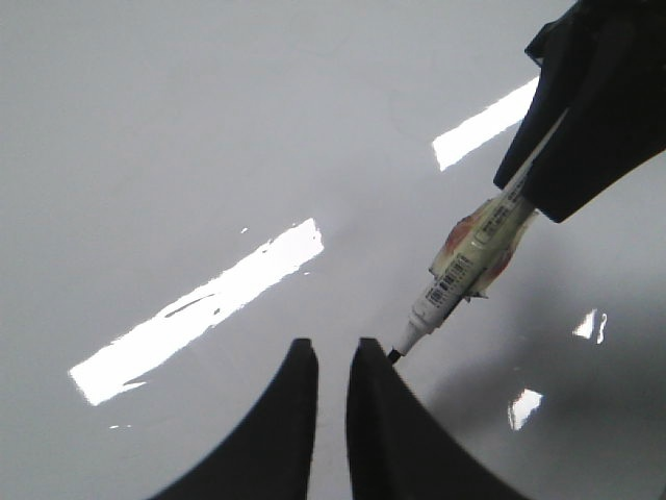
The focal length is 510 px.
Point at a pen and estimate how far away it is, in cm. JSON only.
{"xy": [463, 271], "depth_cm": 20.8}
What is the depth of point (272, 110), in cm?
36.6
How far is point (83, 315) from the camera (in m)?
0.255
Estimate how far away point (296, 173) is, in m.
0.335
